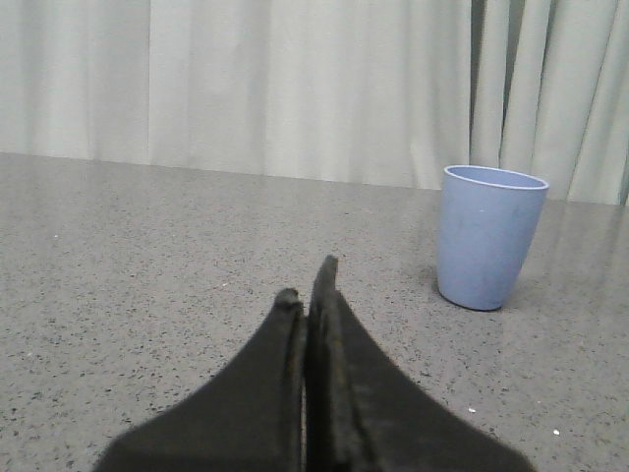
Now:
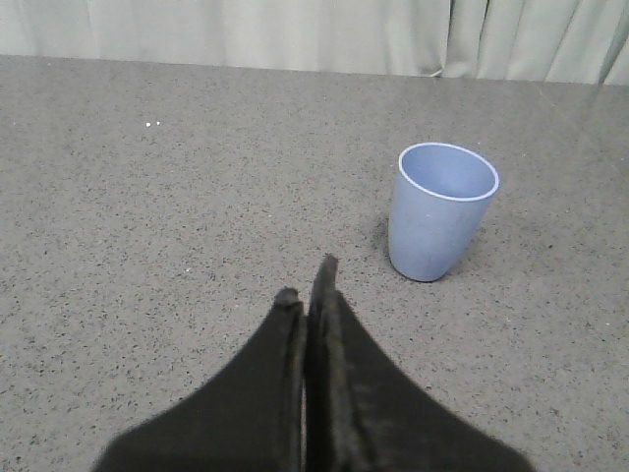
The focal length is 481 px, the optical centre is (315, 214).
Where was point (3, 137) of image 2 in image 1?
[53, 198]
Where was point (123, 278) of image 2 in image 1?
[155, 286]
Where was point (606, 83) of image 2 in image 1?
[627, 204]
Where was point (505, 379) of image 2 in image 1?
[596, 388]
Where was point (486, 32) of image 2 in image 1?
[505, 152]
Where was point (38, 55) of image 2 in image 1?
[96, 159]
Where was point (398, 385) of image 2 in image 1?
on the gripper
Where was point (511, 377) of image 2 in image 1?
[602, 387]
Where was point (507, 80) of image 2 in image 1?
hidden
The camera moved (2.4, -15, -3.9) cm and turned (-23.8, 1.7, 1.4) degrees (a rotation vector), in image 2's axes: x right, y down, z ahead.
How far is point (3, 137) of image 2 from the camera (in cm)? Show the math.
Same point in image 1: (53, 198)
Lens distortion: small
With the camera's turn undone = (53, 198) rotated by (23.8, -1.7, -1.4) degrees = (2, -12)
Parallax in y = -12 − 137 = -149 px
Pixels from centre = -12 − 214 = -226 px
Depth = (focal length × move down − pixels from centre × move ahead) / parallax = (481 × (-15) − (-226) × (-3.9)) / (-149) = (-7215 − 881.4) / (-149) = -8096.4 / (-149) = 54.3 cm
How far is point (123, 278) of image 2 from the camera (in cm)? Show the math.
Same point in image 1: (155, 286)
Lens distortion: small
With the camera's turn undone = (155, 286) rotated by (23.8, -1.7, -1.4) degrees = (134, 87)
Parallax in y = 87 − 278 = -191 px
Pixels from centre = 87 − 214 = -127 px
Depth = (focal length × move down − pixels from centre × move ahead) / parallax = (481 × (-15) − (-127) × (-3.9)) / (-191) = (-7215 − 495.3) / (-191) = -7710.3 / (-191) = 40.4 cm
